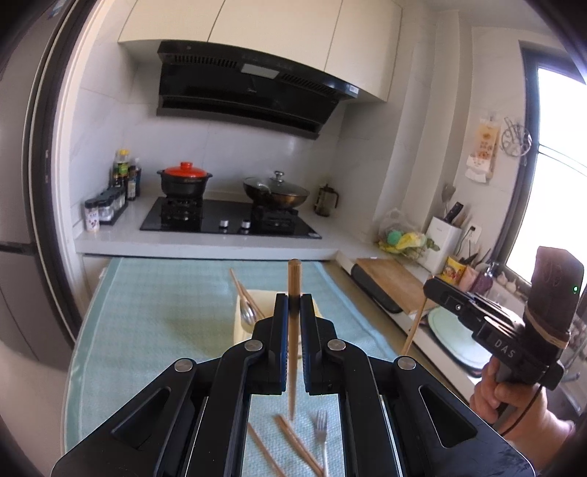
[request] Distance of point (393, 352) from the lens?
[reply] ~20.2 in
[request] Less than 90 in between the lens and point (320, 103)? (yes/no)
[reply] Yes
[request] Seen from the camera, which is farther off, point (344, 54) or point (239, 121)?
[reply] Point (239, 121)
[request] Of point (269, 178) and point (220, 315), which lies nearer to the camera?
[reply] Point (220, 315)
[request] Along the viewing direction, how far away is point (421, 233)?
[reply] ~36.0 in
